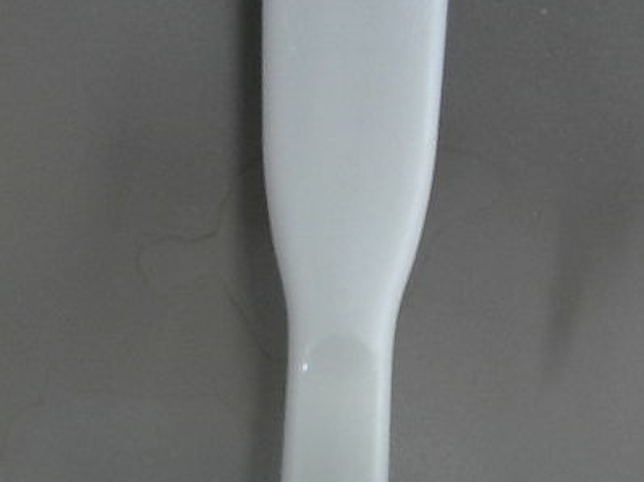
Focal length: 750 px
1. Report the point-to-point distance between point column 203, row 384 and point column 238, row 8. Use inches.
The real-world distance between point column 203, row 384 and point column 238, row 8 is approximately 4 in.
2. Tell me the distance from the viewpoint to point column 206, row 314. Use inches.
Point column 206, row 314 is at a depth of 9 in.
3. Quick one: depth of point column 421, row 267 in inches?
The camera's distance to point column 421, row 267 comes out to 9 in.
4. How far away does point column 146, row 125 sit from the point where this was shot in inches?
The estimated depth of point column 146, row 125 from the camera is 9 in.
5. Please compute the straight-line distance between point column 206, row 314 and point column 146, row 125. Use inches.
distance from point column 206, row 314 to point column 146, row 125 is roughly 2 in
